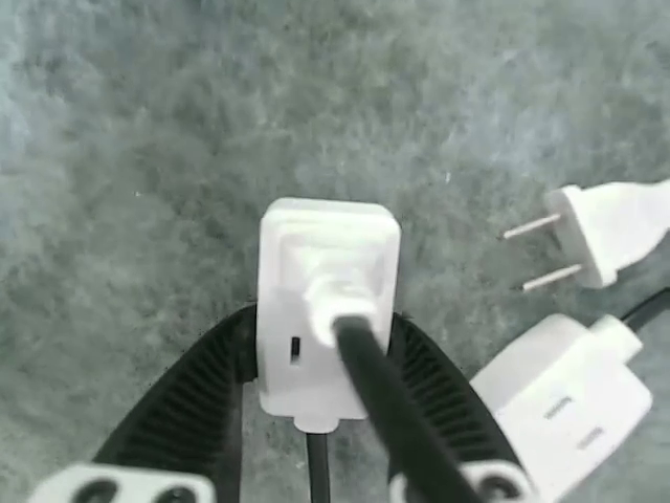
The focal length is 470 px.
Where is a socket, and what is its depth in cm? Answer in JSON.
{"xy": [327, 261], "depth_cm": 10.4}
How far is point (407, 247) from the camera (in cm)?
13.7
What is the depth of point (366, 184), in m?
0.133
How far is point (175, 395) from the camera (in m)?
0.094
